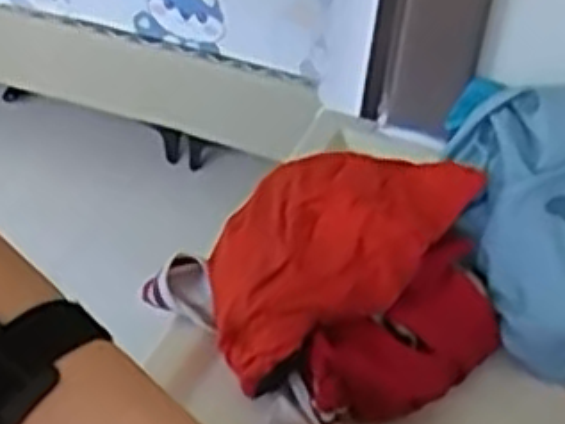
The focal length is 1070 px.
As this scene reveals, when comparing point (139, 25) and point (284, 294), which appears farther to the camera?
point (139, 25)

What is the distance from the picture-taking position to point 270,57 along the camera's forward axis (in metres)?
2.310

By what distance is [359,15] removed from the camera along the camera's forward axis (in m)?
1.234

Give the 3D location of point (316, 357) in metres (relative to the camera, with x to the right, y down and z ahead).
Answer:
(0.017, 0.074, 0.545)

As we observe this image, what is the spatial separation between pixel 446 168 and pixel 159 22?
73.38 inches

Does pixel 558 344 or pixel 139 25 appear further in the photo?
pixel 139 25

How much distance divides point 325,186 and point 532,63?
0.320m

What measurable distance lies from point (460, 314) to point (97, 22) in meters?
1.999

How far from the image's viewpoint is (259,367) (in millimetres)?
565

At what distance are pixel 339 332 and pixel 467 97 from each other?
271 millimetres

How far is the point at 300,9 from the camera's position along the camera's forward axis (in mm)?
2232

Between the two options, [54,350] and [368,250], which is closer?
[54,350]

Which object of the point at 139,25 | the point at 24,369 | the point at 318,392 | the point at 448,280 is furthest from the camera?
the point at 139,25

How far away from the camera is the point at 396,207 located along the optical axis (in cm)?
58.5

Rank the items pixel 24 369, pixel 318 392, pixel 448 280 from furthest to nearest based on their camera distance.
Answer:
pixel 448 280
pixel 318 392
pixel 24 369

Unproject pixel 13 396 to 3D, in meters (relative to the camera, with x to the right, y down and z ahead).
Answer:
(-0.087, 0.060, 0.338)

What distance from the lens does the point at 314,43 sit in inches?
87.46

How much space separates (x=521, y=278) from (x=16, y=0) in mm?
2109

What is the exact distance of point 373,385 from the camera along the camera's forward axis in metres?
0.538

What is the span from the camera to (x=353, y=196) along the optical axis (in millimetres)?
588

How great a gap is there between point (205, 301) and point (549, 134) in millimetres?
224

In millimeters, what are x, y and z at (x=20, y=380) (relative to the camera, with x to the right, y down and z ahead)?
(-85, 54, 337)

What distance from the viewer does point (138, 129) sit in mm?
2656
